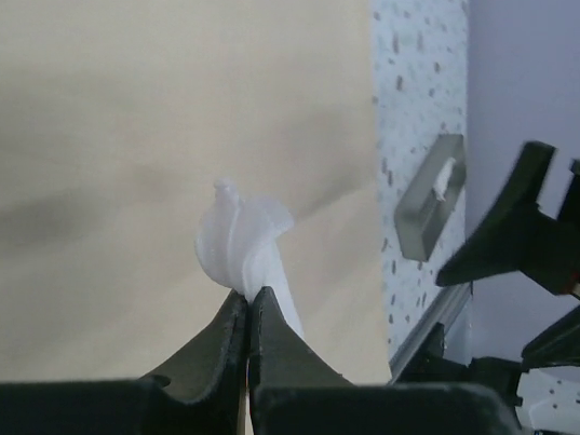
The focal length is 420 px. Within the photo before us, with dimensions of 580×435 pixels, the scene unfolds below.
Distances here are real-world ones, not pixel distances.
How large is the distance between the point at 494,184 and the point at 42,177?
0.76 m

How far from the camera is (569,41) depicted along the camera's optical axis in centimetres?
64.1

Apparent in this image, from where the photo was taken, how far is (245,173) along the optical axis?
11.70 inches

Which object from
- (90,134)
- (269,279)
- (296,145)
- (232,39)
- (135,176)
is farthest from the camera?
(296,145)

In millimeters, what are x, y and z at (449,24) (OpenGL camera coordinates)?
(231, 280, -614)

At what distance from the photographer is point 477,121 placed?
2.462ft

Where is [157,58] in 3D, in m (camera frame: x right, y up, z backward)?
(-0.073, 0.088, -0.230)

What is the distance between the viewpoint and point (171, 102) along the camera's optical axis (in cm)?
24.0

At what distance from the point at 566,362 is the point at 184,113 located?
0.869 ft

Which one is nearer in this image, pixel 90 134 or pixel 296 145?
pixel 90 134

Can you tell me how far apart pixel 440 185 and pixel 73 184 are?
51.1cm

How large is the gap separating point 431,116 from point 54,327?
53.7 cm

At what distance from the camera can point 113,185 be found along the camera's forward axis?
0.716ft

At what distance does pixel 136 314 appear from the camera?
239mm

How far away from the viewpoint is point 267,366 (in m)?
0.08

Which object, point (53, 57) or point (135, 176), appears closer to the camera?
point (53, 57)

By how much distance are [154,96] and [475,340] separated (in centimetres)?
90.0

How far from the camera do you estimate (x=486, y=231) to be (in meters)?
0.30

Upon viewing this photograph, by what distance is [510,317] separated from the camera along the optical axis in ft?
2.81

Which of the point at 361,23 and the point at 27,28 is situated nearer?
the point at 27,28

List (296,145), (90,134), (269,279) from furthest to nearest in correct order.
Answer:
(296,145)
(90,134)
(269,279)

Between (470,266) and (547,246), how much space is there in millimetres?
58

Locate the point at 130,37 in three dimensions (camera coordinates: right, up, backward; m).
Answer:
(-0.083, 0.094, -0.215)
